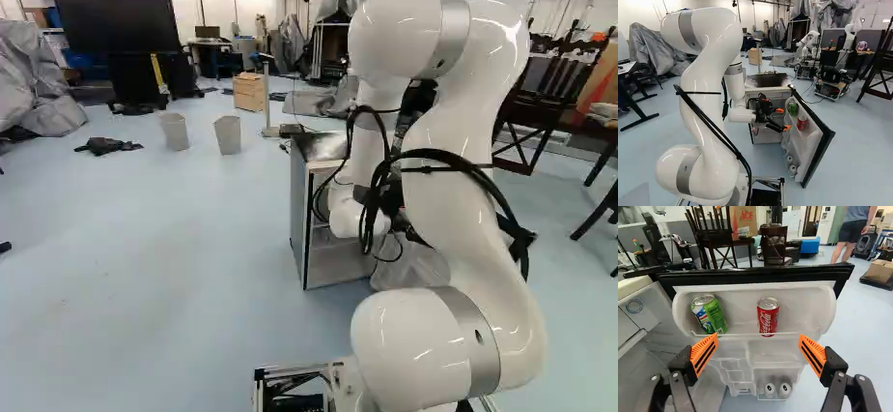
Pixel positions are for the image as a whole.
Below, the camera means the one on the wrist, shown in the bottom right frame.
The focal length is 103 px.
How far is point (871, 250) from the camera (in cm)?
290.9
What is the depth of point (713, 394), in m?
0.57
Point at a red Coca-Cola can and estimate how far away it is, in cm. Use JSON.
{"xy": [768, 315], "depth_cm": 24.4}
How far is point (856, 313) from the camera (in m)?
1.29
